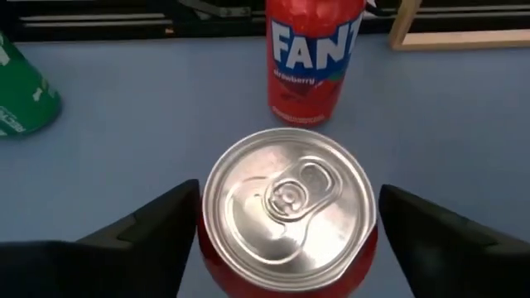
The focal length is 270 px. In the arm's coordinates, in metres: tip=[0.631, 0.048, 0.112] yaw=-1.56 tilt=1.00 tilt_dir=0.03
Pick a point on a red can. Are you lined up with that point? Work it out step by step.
Red can: pixel (285, 203)
Spot straight below the gripper: (294, 195)
Error right in the picture ≈ -0.004 m
Error up in the picture ≈ -0.012 m
Picture right, in the arm's axes = (cos(yaw), sin(yaw)) = (cos(-1.56), sin(-1.56)) = (0.011, -1.000)
Picture up, in the arm's axes = (-sin(yaw), cos(yaw)) = (1.000, 0.011)
Move = error right × picture right + error up × picture up = -0.004 × (0.011, -1.000) + (-0.012) × (1.000, 0.011) = (-0.012, 0.004) m
New position = tip + move = (0.631, 0.048) + (-0.012, 0.004) = (0.619, 0.052) m
Distance to move = √((-0.012)² + 0.004²) = 0.013 m
Lined up (within 0.02 m)? 0.013 < 0.02, so yes
